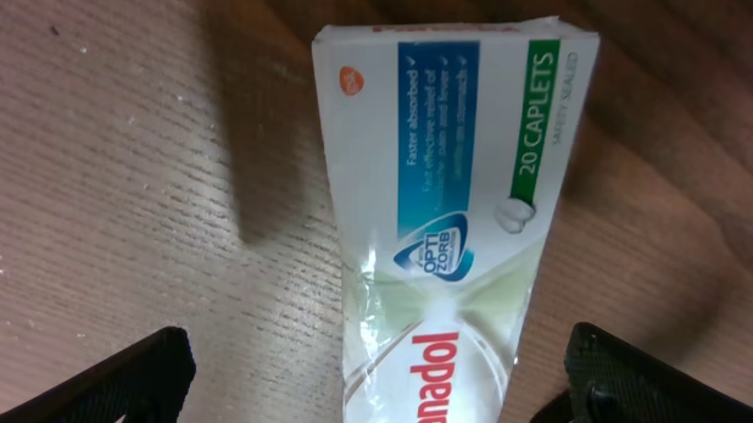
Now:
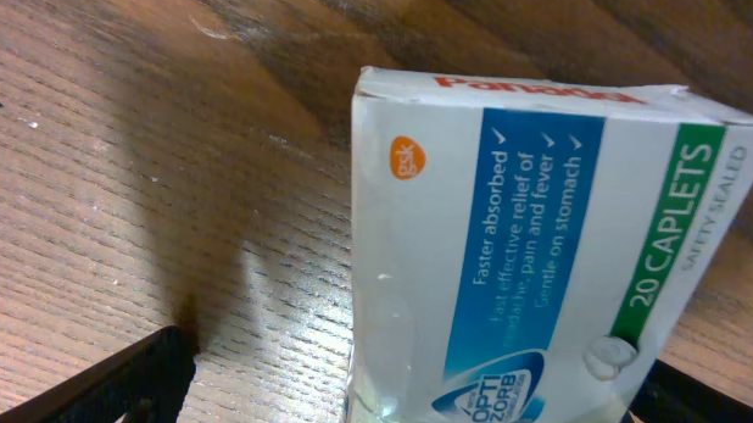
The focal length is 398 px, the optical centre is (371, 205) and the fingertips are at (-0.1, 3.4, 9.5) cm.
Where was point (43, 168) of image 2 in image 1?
[89, 88]
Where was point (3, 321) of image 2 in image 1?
[51, 220]
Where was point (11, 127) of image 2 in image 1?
[65, 52]
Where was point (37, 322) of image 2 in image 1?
[79, 221]
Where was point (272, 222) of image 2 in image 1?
[274, 134]
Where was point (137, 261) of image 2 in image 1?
[163, 168]
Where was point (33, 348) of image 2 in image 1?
[76, 244]
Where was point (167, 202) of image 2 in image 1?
[190, 118]
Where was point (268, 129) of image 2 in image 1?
[272, 59]
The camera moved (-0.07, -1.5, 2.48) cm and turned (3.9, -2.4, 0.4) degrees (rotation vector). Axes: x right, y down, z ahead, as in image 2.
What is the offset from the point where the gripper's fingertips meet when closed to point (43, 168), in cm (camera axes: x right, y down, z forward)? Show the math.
Same point in image 1: (89, 88)
Lens distortion: small
Corrected for the turn = (89, 88) rotated by (-3.9, 2.4, -0.4) degrees = (117, 122)
Shift in x = 117 - 43 = 74 px
Pixels from centre = 117 - 371 = -254 px
Depth = (focal length * move right - pixels from centre * move ahead) / shift = (398 * (-0.07) - (-254) * 2.48) / 74 = (-27.86 - (-629.92)) / 74 = 602.06 / 74 = 8.1 cm
Right of the camera = (x - centre x) * depth / focal length = (43 - 371) * 8.1 / 398 = -6.7 cm
Down from the camera = (y - centre y) * depth / focal length = (168 - 205) * 8.1 / 398 = -0.8 cm
Offset = (right, down, depth) - fingertips = (-6.7, -0.8, 8.1) - (-0.1, 3.4, 9.5) = (-6.6, -4.2, -1.4) cm
Would the fingertips close on that exact spot? no
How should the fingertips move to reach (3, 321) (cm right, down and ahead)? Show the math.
Same point in image 1: (51, 220)
Lens distortion: small
Corrected for the turn = (51, 220) rotated by (-3.9, 2.4, -0.4) degrees = (76, 248)
Shift in x = 76 - 3 = 73 px
Pixels from centre = 76 - 371 = -295 px
Depth = (focal length * move right - pixels from centre * move ahead) / shift = (398 * (-0.07) - (-295) * 2.48) / 73 = (-27.86 - (-731.6)) / 73 = 703.74 / 73 = 9.6 cm
Right of the camera ~ -9.1 cm
Down from the camera ~ 2.8 cm
Offset = (right, down, depth) - fingertips = (-9.1, 2.8, 9.6) - (-0.1, 3.4, 9.5) = (-9.0, -0.6, 0.1) cm
Would the fingertips close on that exact spot? no
